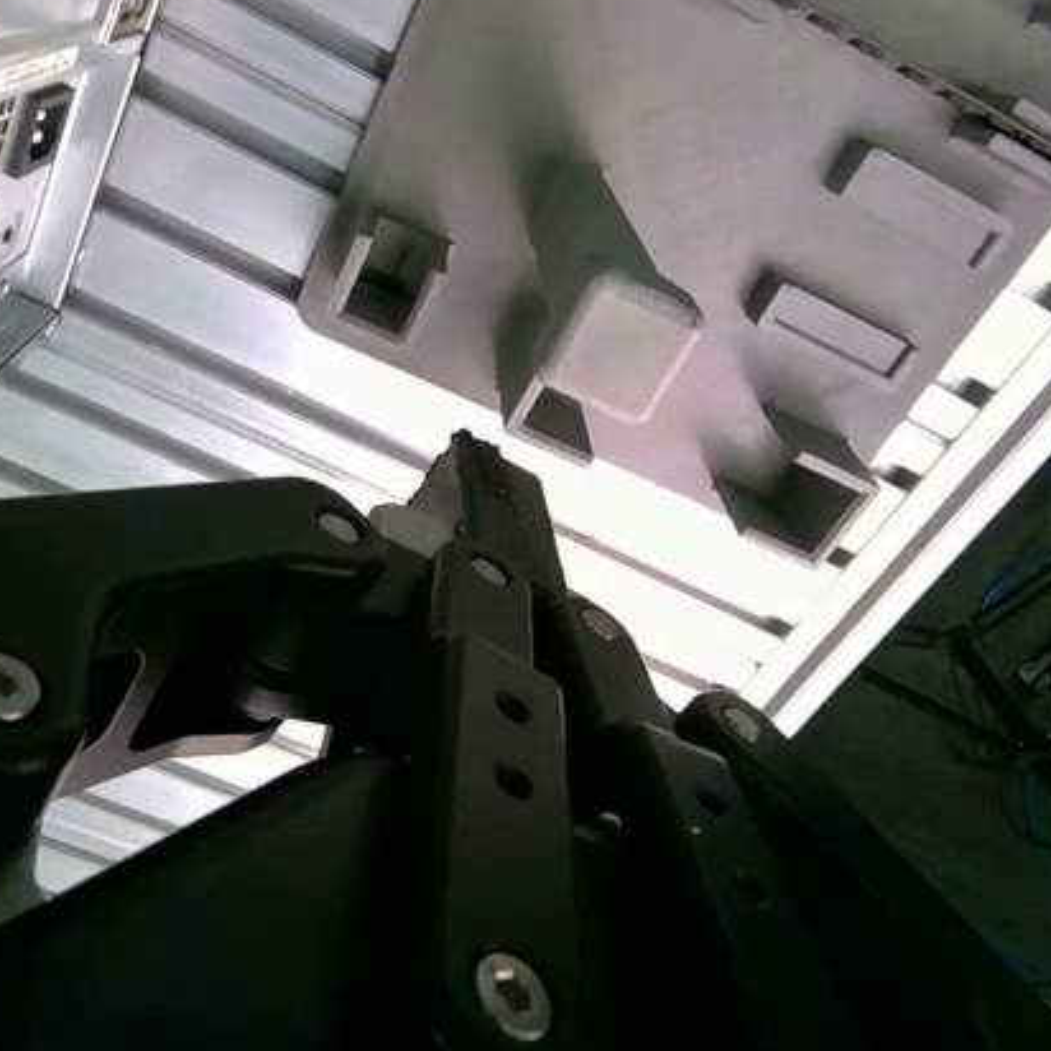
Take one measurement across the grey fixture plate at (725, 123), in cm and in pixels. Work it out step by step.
Physical span ≈ 21.5 cm
Edges: (413, 26), (1000, 288)
Span in the image = sqrt((1000 - 413)^2 + (288 - 26)^2) = 643 px
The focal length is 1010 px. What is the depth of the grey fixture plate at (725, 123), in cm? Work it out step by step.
Distance = focal length * physical span / span in the image = 1010 * 21.5 / 643 = 33.8 cm
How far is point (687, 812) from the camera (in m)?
0.090
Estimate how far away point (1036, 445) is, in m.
0.378
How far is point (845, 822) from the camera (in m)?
0.109
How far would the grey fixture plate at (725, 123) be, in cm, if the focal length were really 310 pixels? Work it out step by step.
Distance = focal length * physical span / span in the image = 310 * 21.5 / 643 = 10.4 cm
